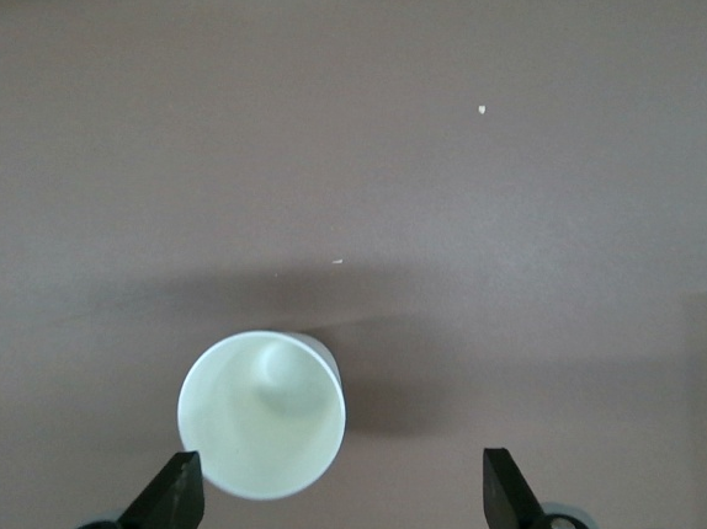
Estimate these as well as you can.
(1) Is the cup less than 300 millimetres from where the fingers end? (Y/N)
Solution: Y
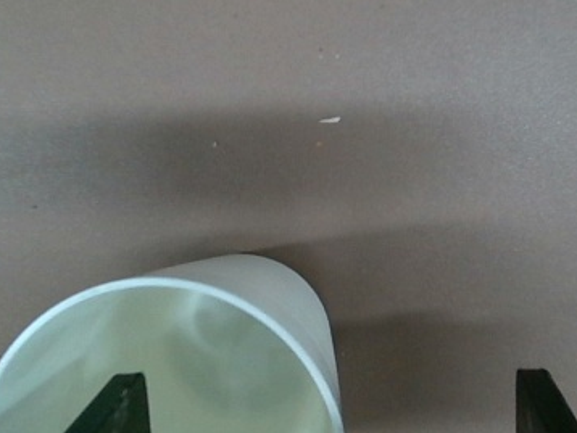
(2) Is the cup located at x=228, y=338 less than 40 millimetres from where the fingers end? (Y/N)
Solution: N
